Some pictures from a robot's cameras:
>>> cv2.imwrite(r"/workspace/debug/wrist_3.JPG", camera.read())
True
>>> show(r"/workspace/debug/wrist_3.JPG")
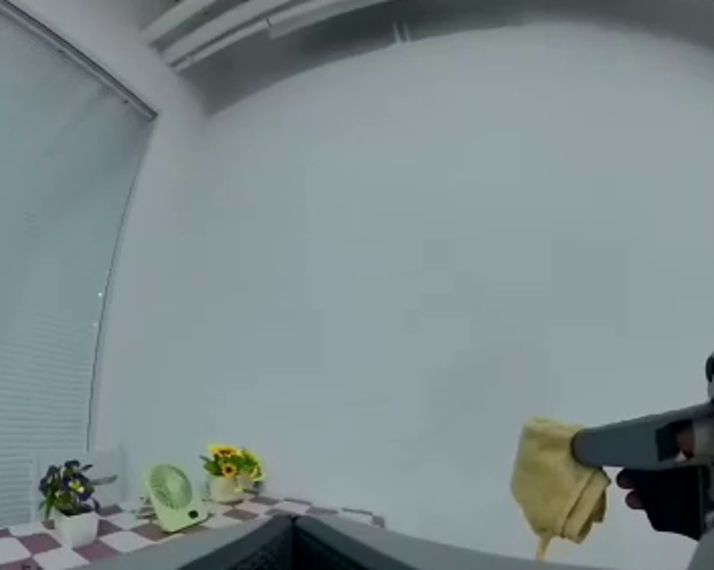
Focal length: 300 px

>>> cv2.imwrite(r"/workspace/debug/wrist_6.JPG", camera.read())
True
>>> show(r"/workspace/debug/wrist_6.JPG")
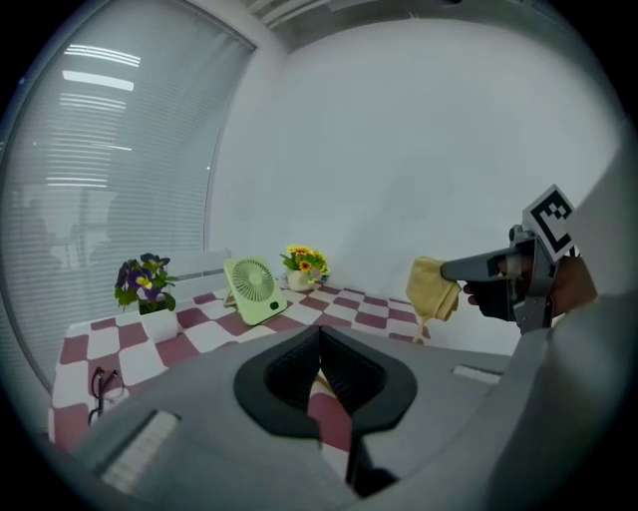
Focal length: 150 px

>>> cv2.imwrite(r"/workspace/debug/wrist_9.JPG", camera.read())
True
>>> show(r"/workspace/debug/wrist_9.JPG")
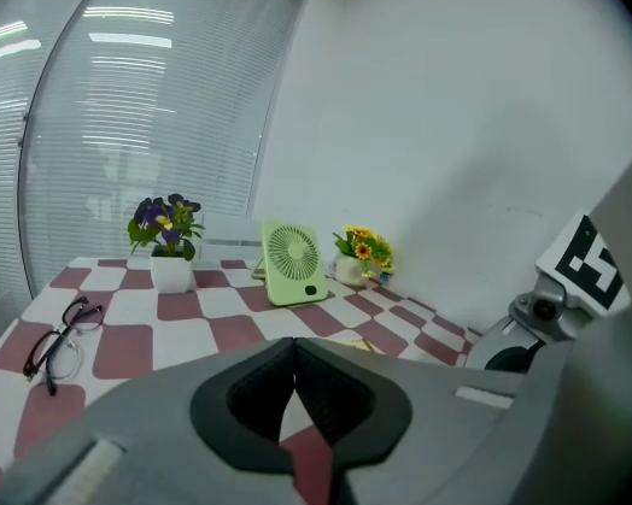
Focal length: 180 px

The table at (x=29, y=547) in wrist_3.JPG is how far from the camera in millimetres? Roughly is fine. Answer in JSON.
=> {"answer_mm": 192}
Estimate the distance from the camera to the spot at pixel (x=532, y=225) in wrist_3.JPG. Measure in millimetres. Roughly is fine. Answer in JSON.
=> {"answer_mm": 895}
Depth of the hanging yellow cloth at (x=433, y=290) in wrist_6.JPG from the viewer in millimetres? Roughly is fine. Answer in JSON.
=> {"answer_mm": 185}
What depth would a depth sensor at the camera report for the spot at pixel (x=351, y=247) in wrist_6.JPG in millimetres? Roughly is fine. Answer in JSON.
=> {"answer_mm": 592}
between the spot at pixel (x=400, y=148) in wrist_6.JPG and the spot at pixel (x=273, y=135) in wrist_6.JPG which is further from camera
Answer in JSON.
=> {"answer": "spot at pixel (x=273, y=135) in wrist_6.JPG"}
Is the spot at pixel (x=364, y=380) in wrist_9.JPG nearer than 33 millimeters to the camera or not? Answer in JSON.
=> {"answer": false}
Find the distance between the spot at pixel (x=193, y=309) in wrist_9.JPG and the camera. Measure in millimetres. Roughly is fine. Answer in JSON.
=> {"answer_mm": 226}
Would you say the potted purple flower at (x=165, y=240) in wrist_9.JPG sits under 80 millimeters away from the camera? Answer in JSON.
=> {"answer": false}
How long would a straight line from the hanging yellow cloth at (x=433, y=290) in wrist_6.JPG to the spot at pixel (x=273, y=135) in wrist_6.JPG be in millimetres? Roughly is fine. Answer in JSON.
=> {"answer_mm": 1040}
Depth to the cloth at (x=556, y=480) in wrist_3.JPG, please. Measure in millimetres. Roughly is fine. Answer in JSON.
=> {"answer_mm": 185}
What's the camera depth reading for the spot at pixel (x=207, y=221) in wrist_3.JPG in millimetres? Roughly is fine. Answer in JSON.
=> {"answer_mm": 1256}
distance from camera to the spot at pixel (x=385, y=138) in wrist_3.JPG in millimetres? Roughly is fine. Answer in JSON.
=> {"answer_mm": 1154}
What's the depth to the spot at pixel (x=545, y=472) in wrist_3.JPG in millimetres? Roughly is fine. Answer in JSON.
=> {"answer_mm": 194}
